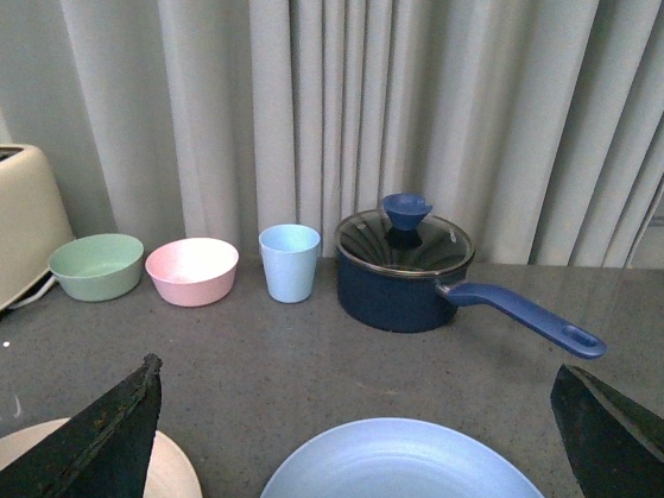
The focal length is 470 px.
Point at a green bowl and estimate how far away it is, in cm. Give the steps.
Location: (88, 281)
Endpoints: (50, 268), (141, 268)
Size in pixels = 141 − 50 = 91 px
Actual size ≈ 11.6 cm
Depth = focal length × actual size ÷ size in pixels = 470 × 11.6 ÷ 91 = 59.9 cm
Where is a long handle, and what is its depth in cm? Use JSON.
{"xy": [568, 336], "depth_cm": 40.9}
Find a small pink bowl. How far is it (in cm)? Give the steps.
Location: (190, 271)
Endpoints: (147, 272), (235, 272)
Size in pixels = 235 − 147 = 88 px
Actual size ≈ 11.4 cm
Depth = focal length × actual size ÷ size in pixels = 470 × 11.4 ÷ 88 = 60.9 cm
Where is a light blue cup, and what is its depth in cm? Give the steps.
Location: (288, 281)
Endpoints: (289, 225), (289, 302)
Size in pixels = 302 − 225 = 77 px
Actual size ≈ 10.4 cm
Depth = focal length × actual size ÷ size in pixels = 470 × 10.4 ÷ 77 = 63.5 cm
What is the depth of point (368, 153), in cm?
60.3
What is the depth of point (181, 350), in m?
0.520
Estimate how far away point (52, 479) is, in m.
0.066
